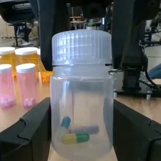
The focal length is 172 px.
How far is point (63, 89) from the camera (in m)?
0.09
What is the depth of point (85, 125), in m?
0.09
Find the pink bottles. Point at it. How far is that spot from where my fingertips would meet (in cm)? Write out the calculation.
Where the fingertips would meet: at (82, 106), depth ≈ 11.0 cm
Pink bottles: at (4, 83), depth ≈ 24.8 cm
Ahead = object depth − fingertip depth = 24.8 − 11.0 = 13.8 cm
Right of the fingertips ≈ -10.0 cm
Down from the fingertips ≈ -0.9 cm
Straight-line distance = √(ahead² + right² + down²) = √(13.8² + (-10.0)² + (-0.9)²) = 17.1 cm
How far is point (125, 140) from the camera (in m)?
0.08
